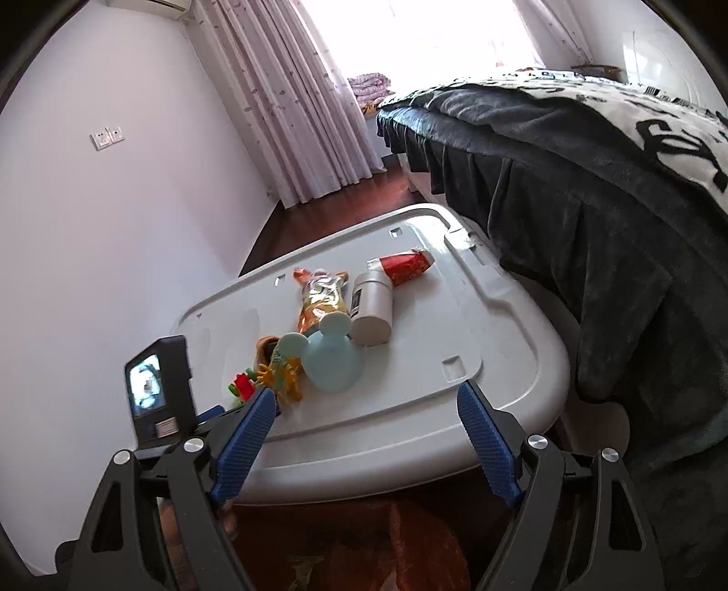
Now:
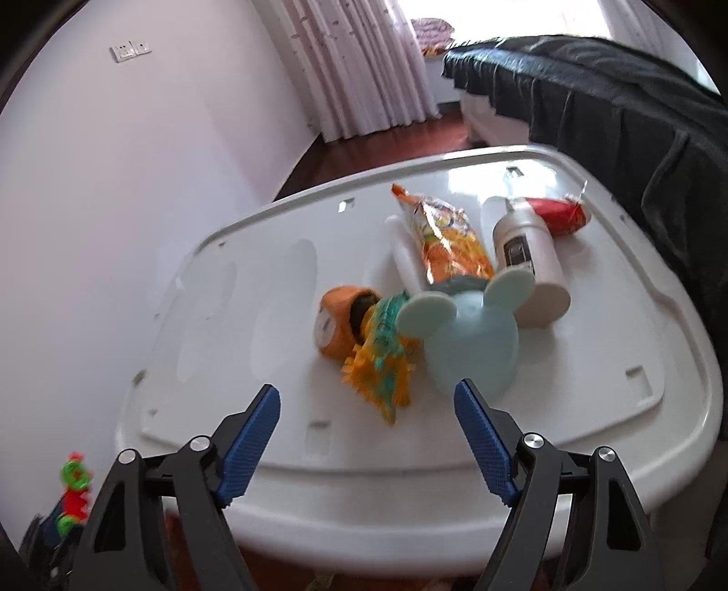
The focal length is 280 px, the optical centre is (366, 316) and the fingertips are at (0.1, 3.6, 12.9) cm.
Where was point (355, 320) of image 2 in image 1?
[267, 354]
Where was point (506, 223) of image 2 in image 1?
[356, 282]
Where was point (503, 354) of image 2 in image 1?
[342, 363]
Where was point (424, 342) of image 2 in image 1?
[300, 361]
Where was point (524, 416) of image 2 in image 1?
[362, 396]
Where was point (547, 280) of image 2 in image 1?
[366, 315]
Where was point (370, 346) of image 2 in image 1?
[271, 365]
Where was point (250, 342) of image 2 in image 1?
[220, 378]
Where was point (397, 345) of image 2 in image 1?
[284, 363]
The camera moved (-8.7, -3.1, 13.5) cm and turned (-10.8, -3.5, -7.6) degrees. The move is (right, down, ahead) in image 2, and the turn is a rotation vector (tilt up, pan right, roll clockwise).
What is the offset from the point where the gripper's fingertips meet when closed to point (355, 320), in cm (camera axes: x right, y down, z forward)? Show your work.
Match in image 1: (267, 354)
Lens distortion: too large to triangulate
Depth ≈ 17.7 cm
Right of the camera = (x − centre x) × depth ÷ focal length = (355 − 366) × 17.7 ÷ 280 = -0.7 cm
Down from the camera = (y − centre y) × depth ÷ focal length = (320 − 316) × 17.7 ÷ 280 = 0.3 cm
From the fingertips = (right, down, depth) − fingertips = (-0.7, 0.3, 17.7) − (0.1, 3.6, 12.9) = (-0.8, -3.3, 4.8) cm
Between the fingers? no
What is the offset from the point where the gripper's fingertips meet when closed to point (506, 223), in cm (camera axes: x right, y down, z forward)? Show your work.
Match in image 1: (356, 282)
Lens distortion: too large to triangulate
Depth ≈ 18.5 cm
Right of the camera ≈ 10.6 cm
Down from the camera ≈ -7.0 cm
From the fingertips = (right, down, depth) − fingertips = (10.6, -7.0, 18.5) − (0.1, 3.6, 12.9) = (10.5, -10.6, 5.6) cm
Between the fingers? no
